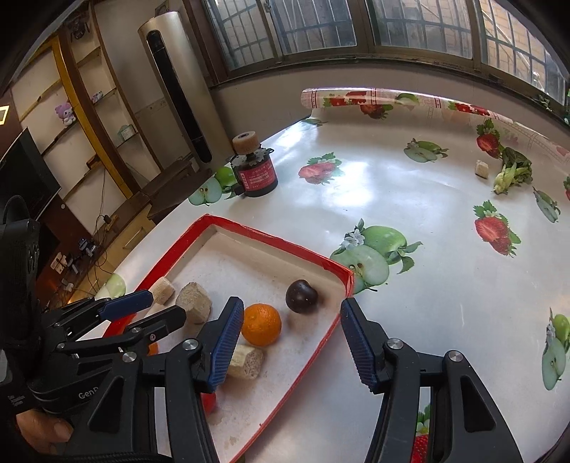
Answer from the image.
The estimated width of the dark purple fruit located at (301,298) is 25 millimetres.
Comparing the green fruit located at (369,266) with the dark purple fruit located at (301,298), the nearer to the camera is the dark purple fruit.
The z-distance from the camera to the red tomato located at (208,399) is 133 millimetres.
